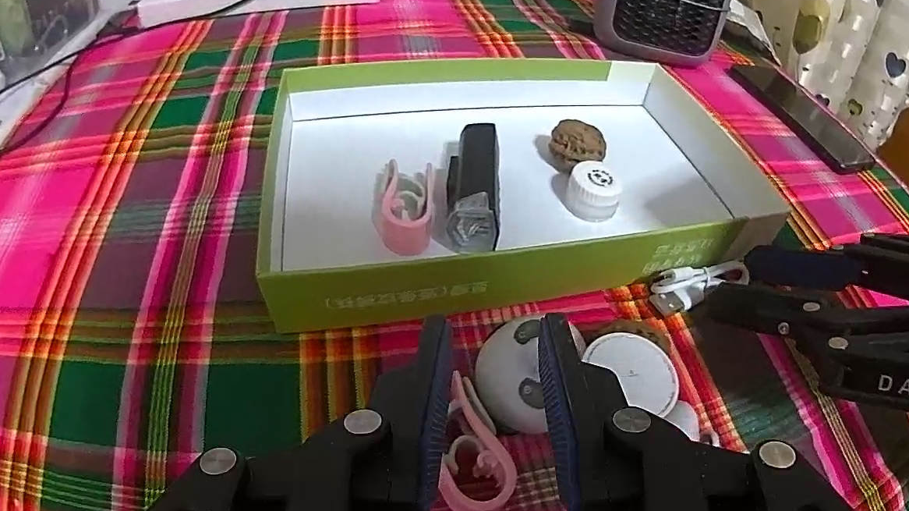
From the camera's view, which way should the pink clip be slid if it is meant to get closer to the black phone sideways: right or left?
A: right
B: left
A
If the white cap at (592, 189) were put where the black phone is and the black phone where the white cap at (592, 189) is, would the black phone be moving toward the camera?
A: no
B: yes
B
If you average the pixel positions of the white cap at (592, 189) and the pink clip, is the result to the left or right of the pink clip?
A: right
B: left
A
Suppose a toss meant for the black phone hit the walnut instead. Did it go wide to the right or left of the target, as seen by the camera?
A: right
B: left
B
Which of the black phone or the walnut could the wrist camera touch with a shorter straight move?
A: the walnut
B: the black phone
A
